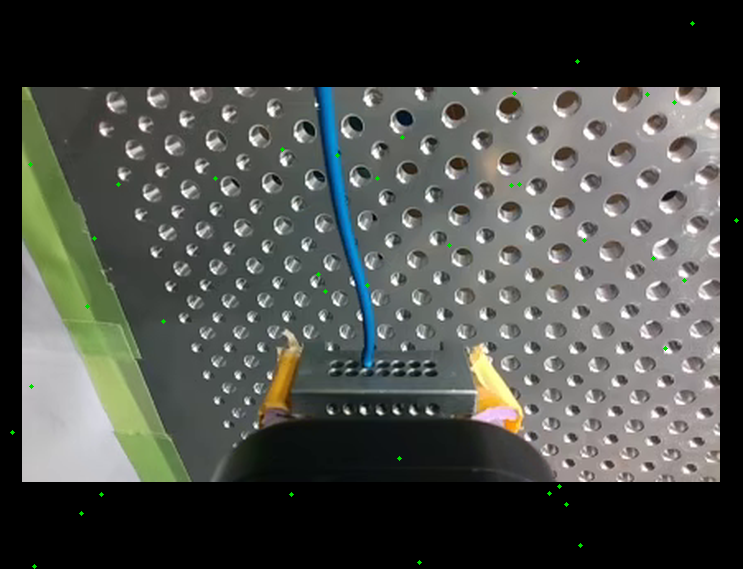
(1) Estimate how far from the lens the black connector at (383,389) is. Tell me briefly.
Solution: Roughly 11.1 centimetres.
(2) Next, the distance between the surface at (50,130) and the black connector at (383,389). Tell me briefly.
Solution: Roughly 20.9 centimetres.
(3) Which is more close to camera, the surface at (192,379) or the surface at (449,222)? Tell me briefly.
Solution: The surface at (449,222), it seems.
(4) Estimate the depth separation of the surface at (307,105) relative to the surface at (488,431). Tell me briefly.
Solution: Approximately 11.6 centimetres.
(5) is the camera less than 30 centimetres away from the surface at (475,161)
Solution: yes
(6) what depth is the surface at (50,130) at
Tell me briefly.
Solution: 22.4 centimetres from the camera.
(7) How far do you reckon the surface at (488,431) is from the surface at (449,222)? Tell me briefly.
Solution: I get 14.2 centimetres.
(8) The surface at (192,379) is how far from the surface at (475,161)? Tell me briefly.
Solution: Estimated: 20.5 centimetres.
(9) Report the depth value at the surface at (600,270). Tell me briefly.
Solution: It's about 21.1 centimetres away.
